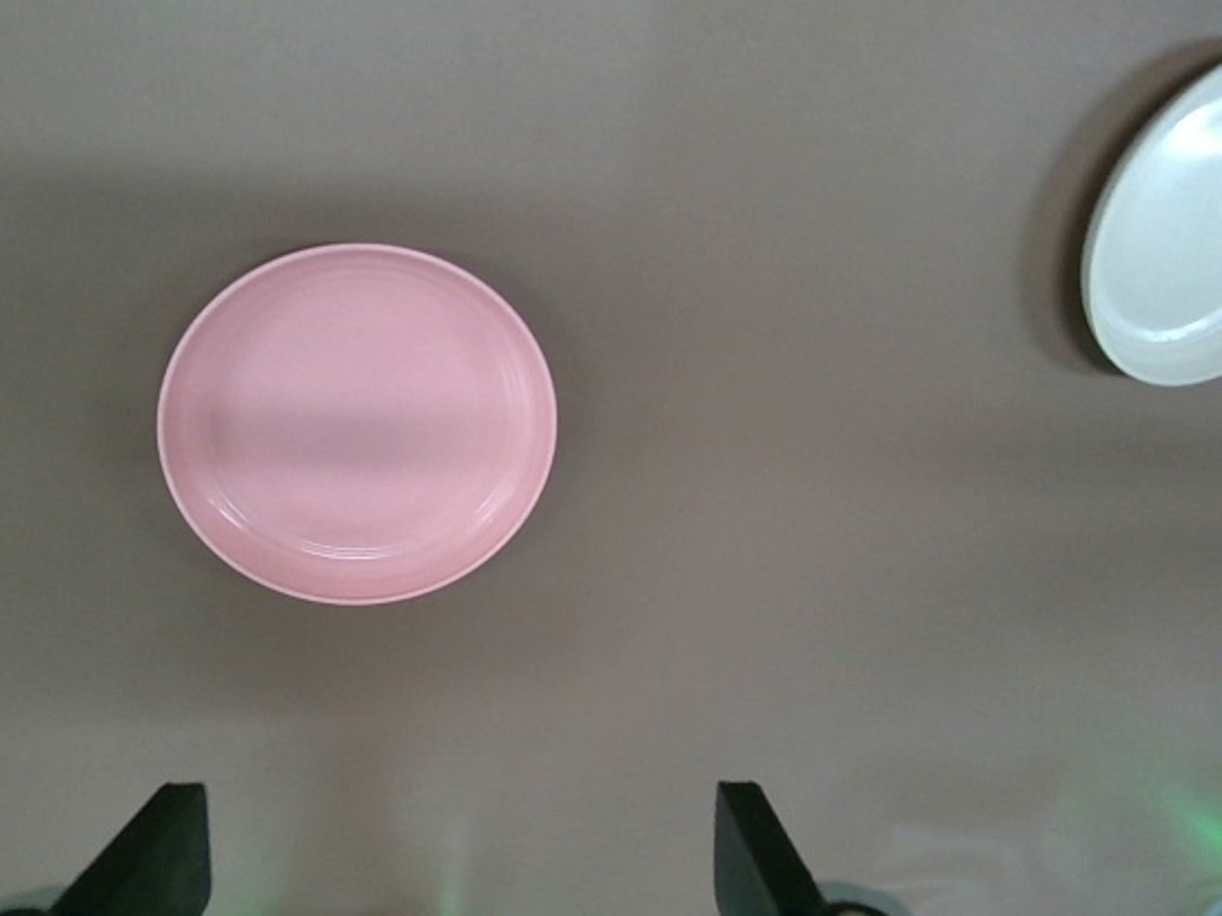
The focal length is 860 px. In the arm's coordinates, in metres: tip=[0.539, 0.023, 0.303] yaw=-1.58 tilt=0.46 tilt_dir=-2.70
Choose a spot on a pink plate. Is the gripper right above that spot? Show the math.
Pink plate: at (358, 409)
Going straight down, the gripper lands at: (364, 311)
Offset right in the picture ≈ -0.009 m
Offset up in the picture ≈ -0.052 m
Picture right, in the arm's axes = (cos(yaw), sin(yaw)) = (cos(-1.58), sin(-1.58)) = (-0.009, -1.000)
Picture up, in the arm's axes = (-sin(yaw), cos(yaw)) = (1.000, -0.009)
Move = offset right × picture right + offset up × picture up = -0.009 × (-0.009, -1.000) + (-0.052) × (1.000, -0.009) = (-0.052, 0.009) m
Goal = tip + move = (0.539, 0.023) + (-0.052, 0.009) = (0.487, 0.032) m
Length of the move = √((-0.052)² + 0.009²) = 0.053 m
Lined up (within 0.02 m)? 0.053 ≥ 0.02, so no
